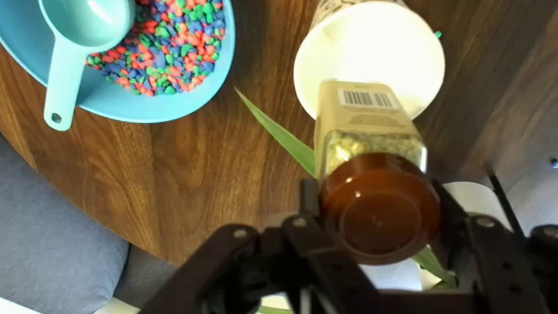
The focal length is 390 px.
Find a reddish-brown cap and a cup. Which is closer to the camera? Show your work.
Reddish-brown cap: at (380, 202), depth: about 13.5 cm
Cup: at (370, 43), depth: about 21.2 cm
Comparison: 13.5 < 21.2
Closer to the camera: reddish-brown cap
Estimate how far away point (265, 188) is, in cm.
46.9
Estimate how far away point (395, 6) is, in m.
0.198
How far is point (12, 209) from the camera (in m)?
1.234
